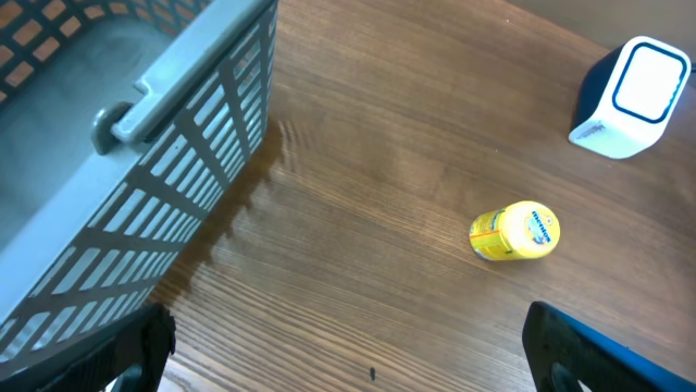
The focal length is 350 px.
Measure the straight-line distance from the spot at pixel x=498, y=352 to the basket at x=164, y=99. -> about 42.4 centimeters
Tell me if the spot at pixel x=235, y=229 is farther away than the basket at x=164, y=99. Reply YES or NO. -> YES
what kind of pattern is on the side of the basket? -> rows of slotted holes
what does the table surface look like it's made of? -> wood
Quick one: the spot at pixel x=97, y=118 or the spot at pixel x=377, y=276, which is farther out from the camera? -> the spot at pixel x=377, y=276
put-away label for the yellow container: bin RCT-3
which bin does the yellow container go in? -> bin RCT-3
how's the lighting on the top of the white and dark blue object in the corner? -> it's very bright there, so the white top looks washed out.
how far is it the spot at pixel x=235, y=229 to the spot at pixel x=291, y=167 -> about 9.6 centimeters
